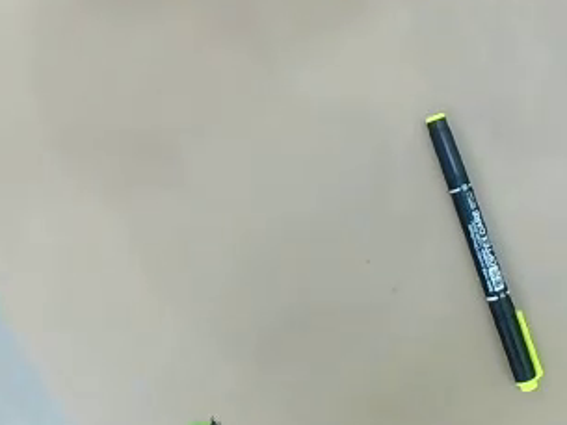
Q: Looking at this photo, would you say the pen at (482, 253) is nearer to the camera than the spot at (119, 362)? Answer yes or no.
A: yes
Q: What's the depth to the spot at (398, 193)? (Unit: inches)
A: 12.1 in
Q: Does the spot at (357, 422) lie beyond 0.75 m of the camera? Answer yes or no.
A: no
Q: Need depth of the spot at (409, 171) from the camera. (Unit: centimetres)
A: 30.5 cm
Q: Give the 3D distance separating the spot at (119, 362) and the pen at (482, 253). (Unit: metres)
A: 0.202 m
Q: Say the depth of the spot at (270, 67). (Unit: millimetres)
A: 318 mm
